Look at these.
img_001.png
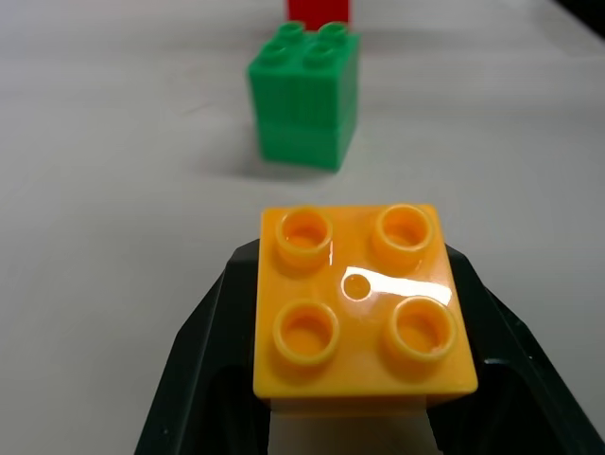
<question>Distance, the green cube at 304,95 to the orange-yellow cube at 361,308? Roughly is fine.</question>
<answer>4 inches.</answer>
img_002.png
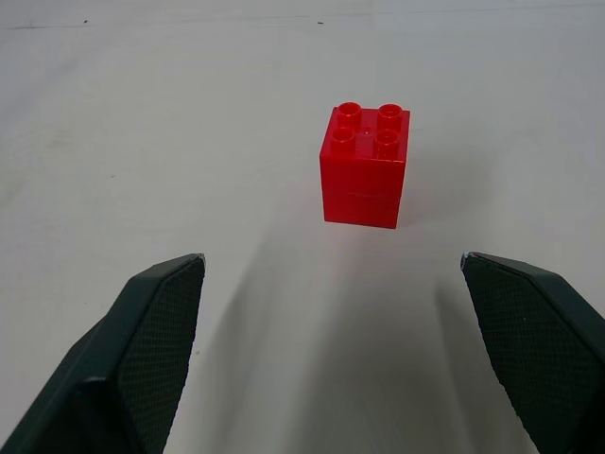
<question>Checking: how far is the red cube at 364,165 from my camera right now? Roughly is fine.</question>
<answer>5 inches.</answer>
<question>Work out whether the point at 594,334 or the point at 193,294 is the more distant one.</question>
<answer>The point at 193,294.</answer>
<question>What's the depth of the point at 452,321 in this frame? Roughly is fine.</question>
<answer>5 inches.</answer>
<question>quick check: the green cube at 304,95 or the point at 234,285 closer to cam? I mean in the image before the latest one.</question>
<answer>The point at 234,285.</answer>
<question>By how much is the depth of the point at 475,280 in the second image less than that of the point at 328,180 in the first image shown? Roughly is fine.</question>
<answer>2 inches.</answer>
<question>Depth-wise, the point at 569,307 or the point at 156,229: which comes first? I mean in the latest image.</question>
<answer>The point at 569,307.</answer>
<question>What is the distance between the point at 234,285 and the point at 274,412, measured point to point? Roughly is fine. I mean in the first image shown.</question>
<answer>1 inch.</answer>
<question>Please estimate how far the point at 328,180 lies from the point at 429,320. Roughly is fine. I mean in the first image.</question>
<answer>4 inches.</answer>
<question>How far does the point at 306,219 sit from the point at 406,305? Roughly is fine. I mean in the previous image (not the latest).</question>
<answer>1 inch.</answer>
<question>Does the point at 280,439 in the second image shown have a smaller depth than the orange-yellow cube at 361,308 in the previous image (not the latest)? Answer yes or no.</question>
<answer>No.</answer>
